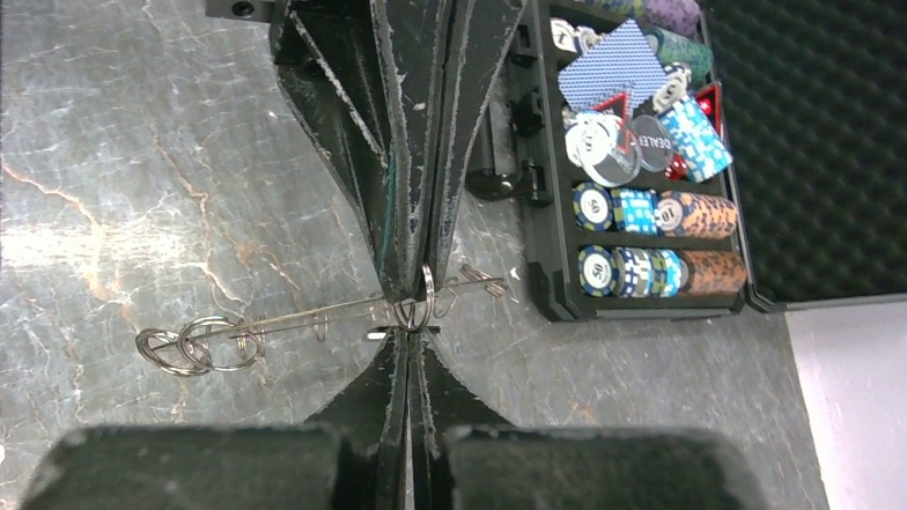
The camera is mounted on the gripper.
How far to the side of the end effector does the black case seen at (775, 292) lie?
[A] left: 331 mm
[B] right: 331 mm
B
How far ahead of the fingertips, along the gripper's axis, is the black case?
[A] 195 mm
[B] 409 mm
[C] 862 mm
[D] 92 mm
A
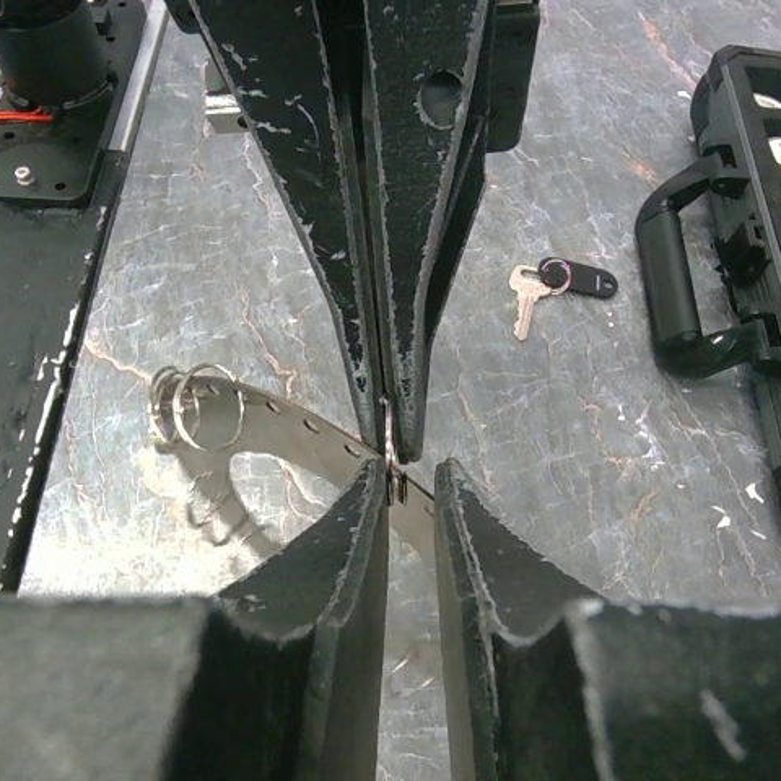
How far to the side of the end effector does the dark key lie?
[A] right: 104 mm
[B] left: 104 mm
A
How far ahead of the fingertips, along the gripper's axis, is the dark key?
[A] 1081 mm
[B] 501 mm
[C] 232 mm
C
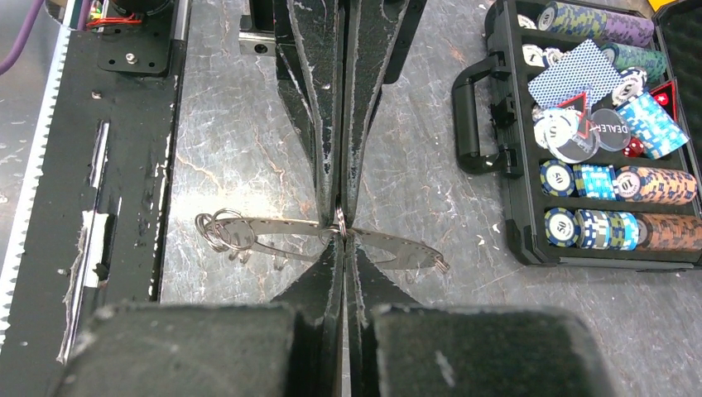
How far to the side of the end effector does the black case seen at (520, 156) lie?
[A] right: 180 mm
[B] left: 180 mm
A
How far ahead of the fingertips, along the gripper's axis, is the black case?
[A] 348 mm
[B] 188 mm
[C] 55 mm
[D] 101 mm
B
